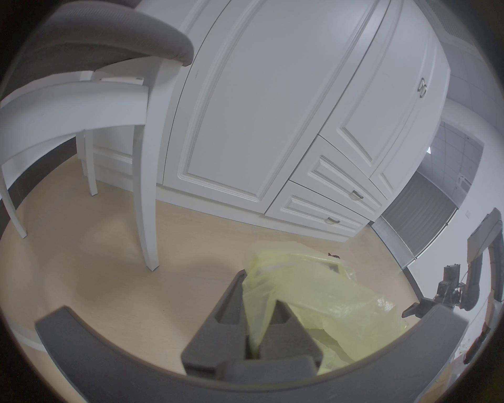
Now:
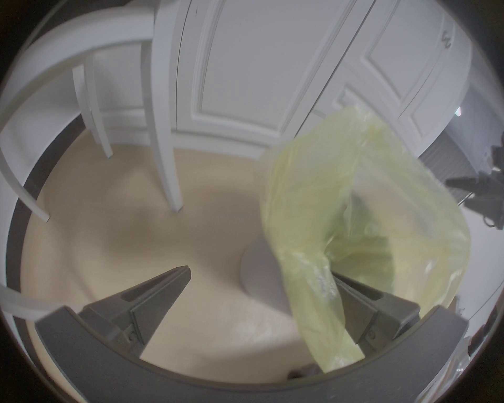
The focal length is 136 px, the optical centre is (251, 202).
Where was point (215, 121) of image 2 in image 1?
[199, 183]
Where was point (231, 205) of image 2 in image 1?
[207, 268]
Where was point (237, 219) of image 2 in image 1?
[211, 283]
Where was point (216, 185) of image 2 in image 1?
[194, 246]
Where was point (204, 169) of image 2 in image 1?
[184, 228]
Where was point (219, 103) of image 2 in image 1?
[204, 168]
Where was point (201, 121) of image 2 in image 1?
[186, 181]
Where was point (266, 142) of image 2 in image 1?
[245, 206]
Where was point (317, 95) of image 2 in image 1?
[294, 167]
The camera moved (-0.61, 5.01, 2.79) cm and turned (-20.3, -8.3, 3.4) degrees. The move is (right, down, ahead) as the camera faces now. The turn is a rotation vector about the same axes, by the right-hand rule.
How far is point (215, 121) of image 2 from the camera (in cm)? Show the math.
Match in image 1: (199, 183)
Lens distortion: too large to triangulate
Depth by eye ≈ 38.3 cm
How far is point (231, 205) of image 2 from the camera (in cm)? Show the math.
Match in image 1: (207, 268)
Lens distortion: too large to triangulate
Depth by eye ≈ 39.8 cm
